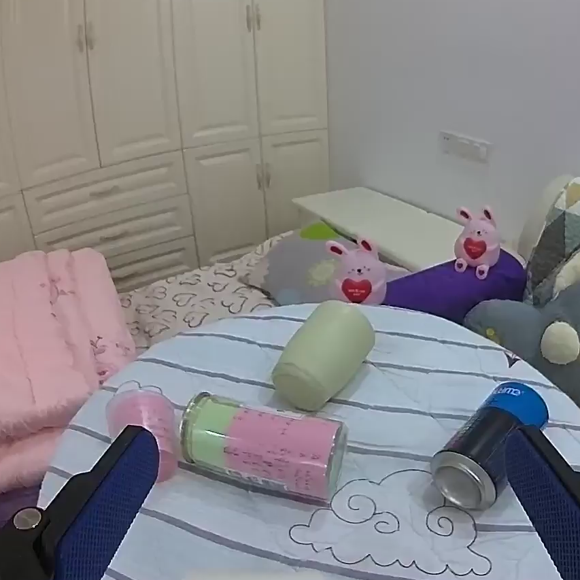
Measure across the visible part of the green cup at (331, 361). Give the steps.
True size ≈ 7.7 cm
Edges: (294, 333), (353, 378)
Size in pixels = sqrt((353 - 294)^2 + (378 - 333)^2) = 74 px
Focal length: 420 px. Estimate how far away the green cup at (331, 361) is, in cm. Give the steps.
Distance = focal length * true size / size in pixels = 420 * 7.7 / 74 = 43.7 cm
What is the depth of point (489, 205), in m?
1.384
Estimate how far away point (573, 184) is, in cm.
96.6
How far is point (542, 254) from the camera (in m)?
0.974
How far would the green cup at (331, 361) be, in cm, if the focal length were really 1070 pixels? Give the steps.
Distance = focal length * true size / size in pixels = 1070 * 7.7 / 74 = 111.3 cm
